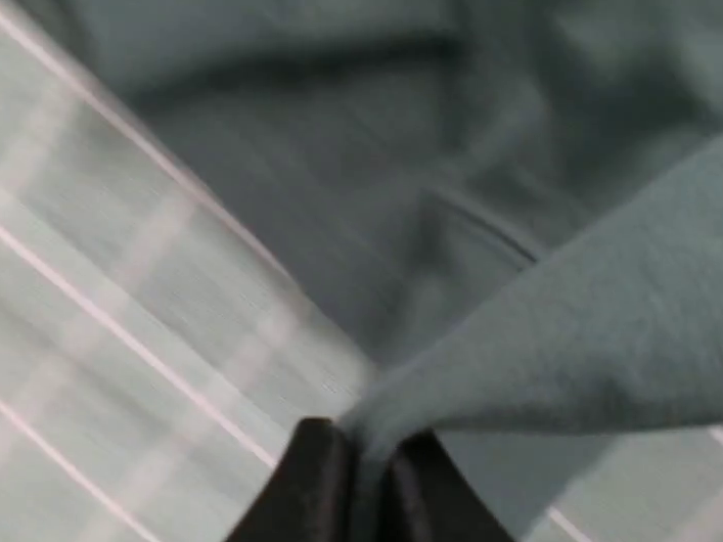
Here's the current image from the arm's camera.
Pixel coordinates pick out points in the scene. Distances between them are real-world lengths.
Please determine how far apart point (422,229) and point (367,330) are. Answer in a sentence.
Point (367,330) lies at a distance from point (422,229) of about 3.2 centimetres.
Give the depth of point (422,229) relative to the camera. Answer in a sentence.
The distance between the lens and point (422,229) is 23.8 centimetres.
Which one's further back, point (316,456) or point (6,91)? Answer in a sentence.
Between point (316,456) and point (6,91), the one lying at greater depth is point (6,91).
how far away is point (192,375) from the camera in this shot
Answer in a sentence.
Looking through the camera, point (192,375) is about 26.0 centimetres away.
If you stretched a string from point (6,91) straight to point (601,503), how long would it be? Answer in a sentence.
The distance separating point (6,91) and point (601,503) is roughly 19.5 centimetres.
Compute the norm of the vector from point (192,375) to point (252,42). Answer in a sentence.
Going straight from point (192,375) to point (252,42) covers 9.4 centimetres.
